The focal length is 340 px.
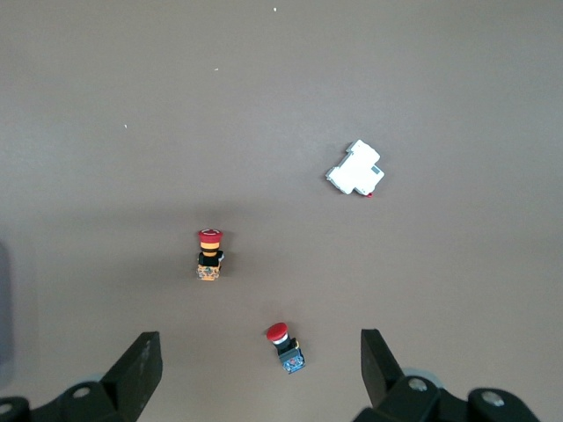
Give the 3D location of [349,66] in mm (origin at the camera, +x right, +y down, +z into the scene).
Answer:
(104, -230, 534)

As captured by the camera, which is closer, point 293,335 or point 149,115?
point 149,115

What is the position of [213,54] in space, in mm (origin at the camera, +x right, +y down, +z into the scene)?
(-108, -243, 522)

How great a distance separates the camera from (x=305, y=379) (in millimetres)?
598

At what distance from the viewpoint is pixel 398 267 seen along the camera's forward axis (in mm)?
580

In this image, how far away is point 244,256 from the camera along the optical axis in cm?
56.4

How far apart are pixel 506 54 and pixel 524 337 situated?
0.490m

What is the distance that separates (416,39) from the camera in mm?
533

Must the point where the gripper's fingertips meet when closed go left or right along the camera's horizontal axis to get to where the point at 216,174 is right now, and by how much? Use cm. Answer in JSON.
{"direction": "left", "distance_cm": 9.6}

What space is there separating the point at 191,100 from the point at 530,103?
55.1 centimetres

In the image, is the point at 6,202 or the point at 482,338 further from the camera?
the point at 482,338

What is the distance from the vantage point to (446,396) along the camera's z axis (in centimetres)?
10.5

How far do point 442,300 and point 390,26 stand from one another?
46.3cm

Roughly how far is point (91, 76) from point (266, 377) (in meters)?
0.568

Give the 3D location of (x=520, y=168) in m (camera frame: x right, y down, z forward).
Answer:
(0.399, -0.074, 0.568)

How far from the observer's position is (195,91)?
528 millimetres

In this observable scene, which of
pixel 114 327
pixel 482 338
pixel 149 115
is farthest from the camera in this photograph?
pixel 482 338

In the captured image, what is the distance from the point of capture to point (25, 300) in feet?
1.822

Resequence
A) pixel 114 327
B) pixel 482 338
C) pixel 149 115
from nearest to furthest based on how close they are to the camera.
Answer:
1. pixel 149 115
2. pixel 114 327
3. pixel 482 338

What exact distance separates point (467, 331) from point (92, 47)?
30.63 inches

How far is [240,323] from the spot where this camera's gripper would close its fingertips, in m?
0.440

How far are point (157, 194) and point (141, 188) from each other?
2.8cm

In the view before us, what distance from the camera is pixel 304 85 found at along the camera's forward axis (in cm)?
53.5

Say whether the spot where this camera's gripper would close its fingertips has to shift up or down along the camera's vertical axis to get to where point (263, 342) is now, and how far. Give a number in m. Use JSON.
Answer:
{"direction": "down", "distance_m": 0.165}

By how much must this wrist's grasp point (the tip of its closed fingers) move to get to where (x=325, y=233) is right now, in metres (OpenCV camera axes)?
(0.081, -0.025, 0.402)

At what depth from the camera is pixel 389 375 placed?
11.3 centimetres
